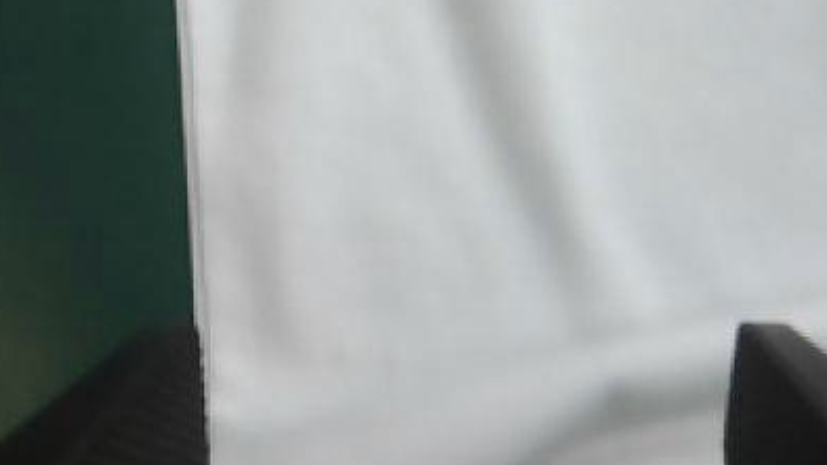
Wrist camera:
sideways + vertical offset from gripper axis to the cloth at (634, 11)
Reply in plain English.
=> The gripper is lined up with the cloth once it moves 3.7 centimeters right and 1.3 centimeters up.
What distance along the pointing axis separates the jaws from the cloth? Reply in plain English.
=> In the pointing direction, the distance still to close between the jaws and the cloth is 12.5 centimeters.
